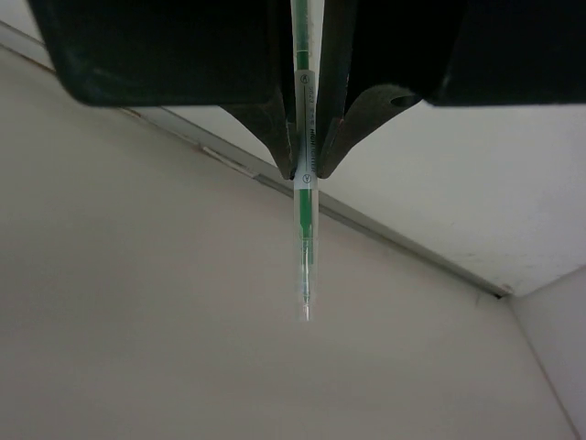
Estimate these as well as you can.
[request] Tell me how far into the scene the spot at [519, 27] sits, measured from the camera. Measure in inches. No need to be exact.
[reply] 1 in
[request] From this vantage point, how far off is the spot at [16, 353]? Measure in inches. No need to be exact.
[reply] 10 in
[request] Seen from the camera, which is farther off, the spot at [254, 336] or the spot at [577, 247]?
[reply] the spot at [577, 247]
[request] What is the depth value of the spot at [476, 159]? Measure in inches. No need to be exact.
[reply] 19 in
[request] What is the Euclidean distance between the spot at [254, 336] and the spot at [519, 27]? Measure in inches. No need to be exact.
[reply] 14 in
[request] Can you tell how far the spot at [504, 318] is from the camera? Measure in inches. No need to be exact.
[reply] 27 in
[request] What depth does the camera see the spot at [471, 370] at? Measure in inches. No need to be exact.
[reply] 21 in
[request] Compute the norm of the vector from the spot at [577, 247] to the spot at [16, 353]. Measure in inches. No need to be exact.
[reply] 30 in
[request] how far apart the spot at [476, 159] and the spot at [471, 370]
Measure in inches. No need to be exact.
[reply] 12 in
